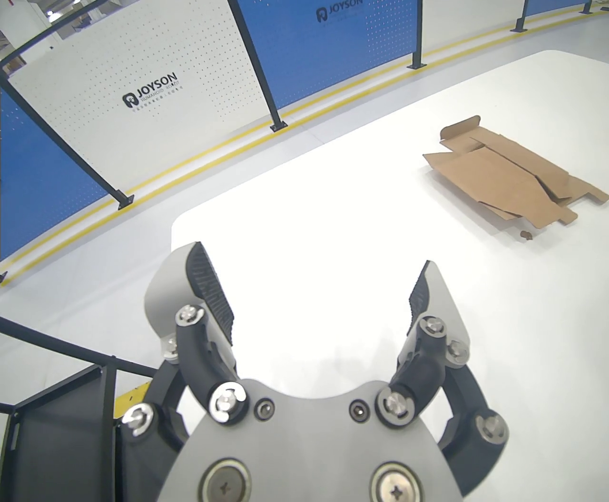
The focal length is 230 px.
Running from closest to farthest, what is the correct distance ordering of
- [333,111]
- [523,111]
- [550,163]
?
[550,163], [523,111], [333,111]

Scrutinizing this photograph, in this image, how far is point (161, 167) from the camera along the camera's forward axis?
6.074 ft

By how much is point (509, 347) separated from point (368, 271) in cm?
14.2

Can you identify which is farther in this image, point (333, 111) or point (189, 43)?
point (333, 111)

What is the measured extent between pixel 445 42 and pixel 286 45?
5.776 feet

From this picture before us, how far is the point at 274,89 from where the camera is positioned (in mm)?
1843

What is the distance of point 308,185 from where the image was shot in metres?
0.388

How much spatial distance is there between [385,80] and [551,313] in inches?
105.05

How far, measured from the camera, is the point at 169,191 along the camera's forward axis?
6.039 ft

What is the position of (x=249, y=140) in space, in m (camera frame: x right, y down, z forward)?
(-0.529, -0.960, 1.944)

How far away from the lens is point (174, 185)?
1.852 metres

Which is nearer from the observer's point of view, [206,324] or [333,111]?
[206,324]

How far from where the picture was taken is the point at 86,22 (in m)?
1.114

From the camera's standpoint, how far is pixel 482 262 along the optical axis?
0.769 feet

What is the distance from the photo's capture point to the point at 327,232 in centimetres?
31.4

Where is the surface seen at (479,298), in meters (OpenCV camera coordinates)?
(0.162, 0.045, 0.214)

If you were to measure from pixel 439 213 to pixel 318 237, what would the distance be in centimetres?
15.7

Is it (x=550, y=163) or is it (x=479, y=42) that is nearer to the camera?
(x=550, y=163)

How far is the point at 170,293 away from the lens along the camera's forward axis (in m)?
0.092

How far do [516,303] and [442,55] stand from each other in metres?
3.065

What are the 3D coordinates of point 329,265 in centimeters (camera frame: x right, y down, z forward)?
(2.3, 1.7, 28.0)

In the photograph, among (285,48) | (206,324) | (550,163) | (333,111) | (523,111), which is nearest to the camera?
(206,324)

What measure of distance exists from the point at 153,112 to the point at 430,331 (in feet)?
7.097
